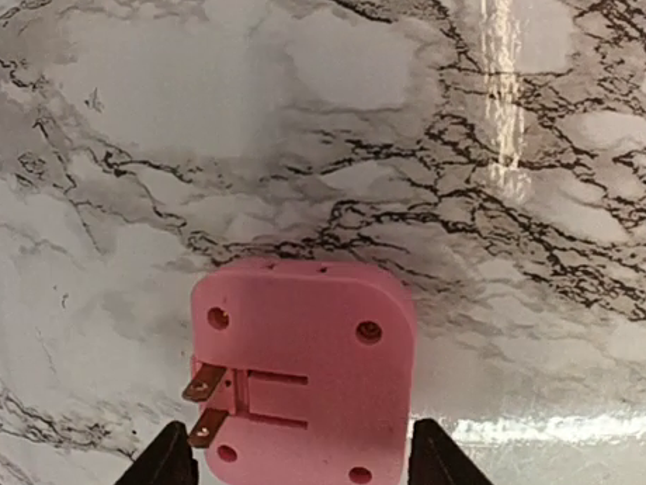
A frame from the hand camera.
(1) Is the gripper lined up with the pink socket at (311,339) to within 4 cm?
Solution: yes
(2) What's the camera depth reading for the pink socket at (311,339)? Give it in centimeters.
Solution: 10.4 cm
